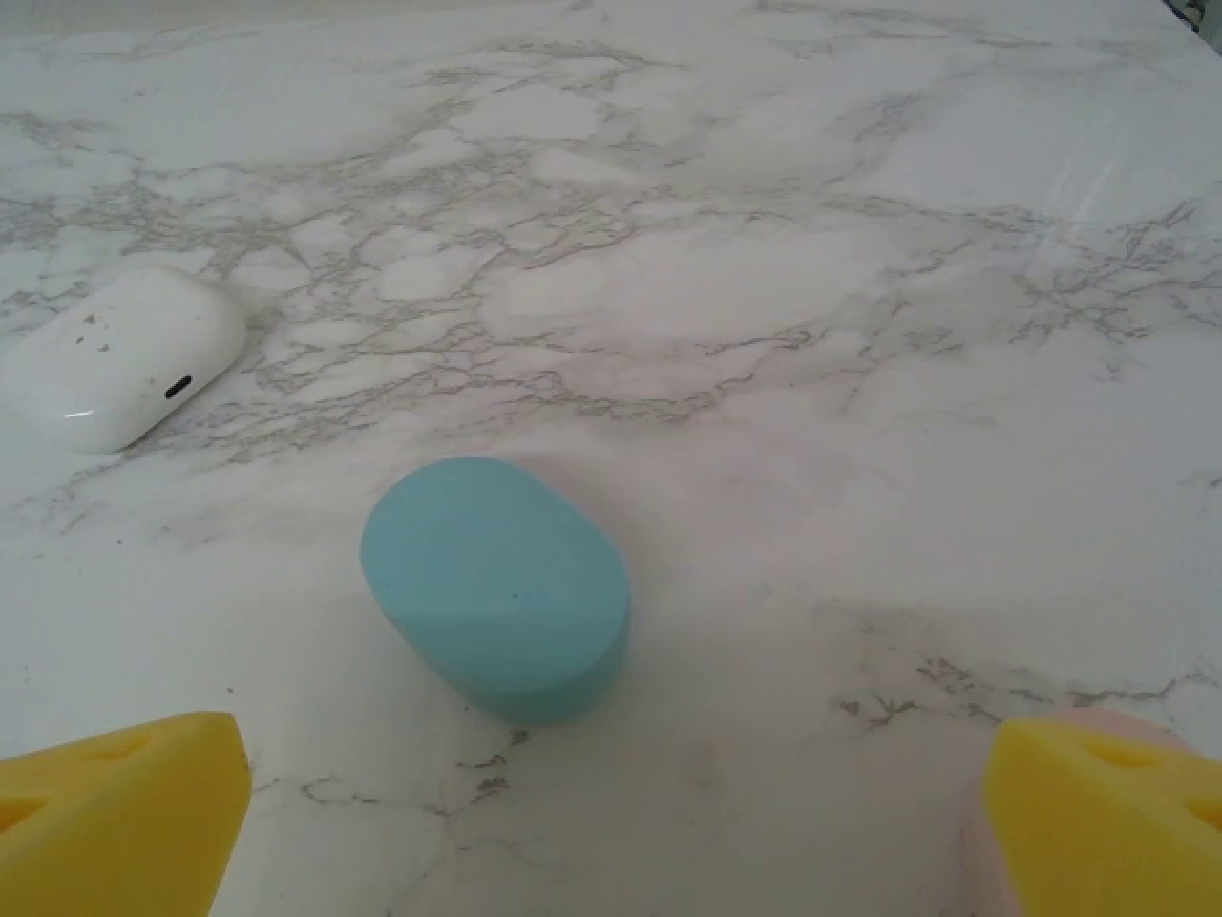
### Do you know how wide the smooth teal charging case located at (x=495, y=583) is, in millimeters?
41mm

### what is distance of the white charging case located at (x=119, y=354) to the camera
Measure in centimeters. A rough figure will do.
19cm

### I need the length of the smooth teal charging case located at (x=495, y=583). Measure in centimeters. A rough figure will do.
6cm

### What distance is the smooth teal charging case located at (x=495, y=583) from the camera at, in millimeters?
144mm

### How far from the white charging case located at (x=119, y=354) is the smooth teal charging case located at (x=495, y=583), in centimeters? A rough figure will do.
13cm

